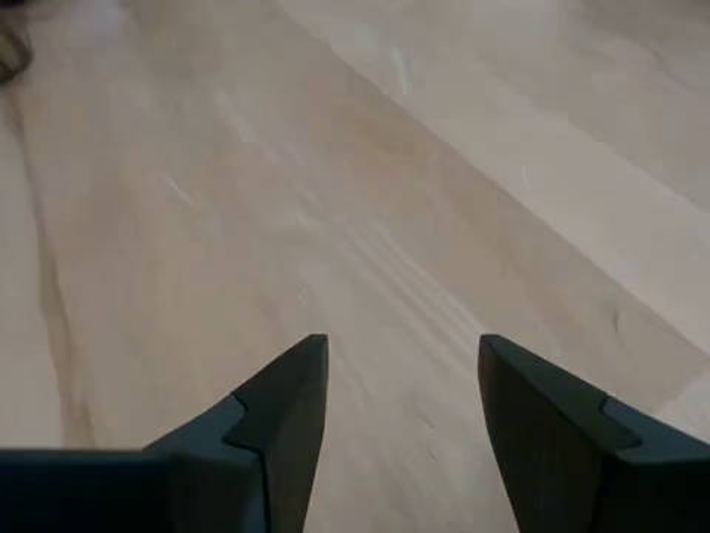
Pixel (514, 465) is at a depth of 0.086 metres.
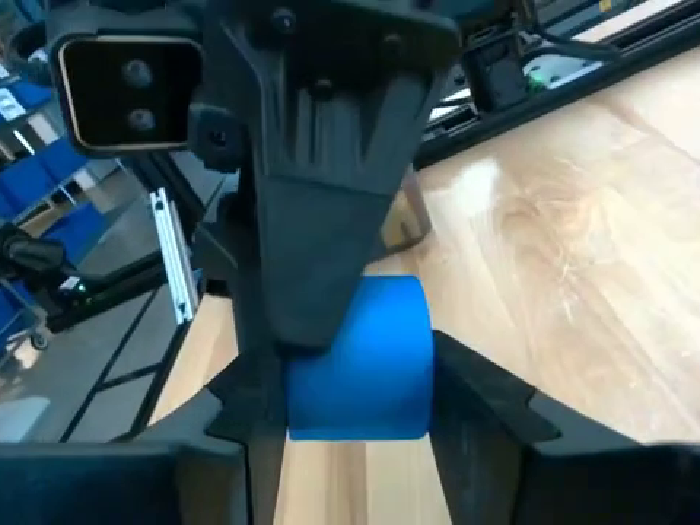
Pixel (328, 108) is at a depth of 0.111 metres.
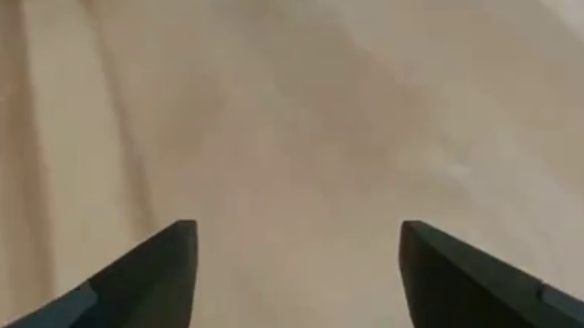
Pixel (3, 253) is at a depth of 0.207 metres.
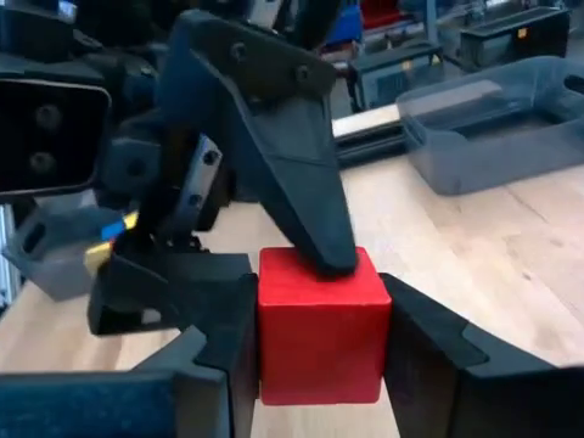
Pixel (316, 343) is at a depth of 0.089 metres.
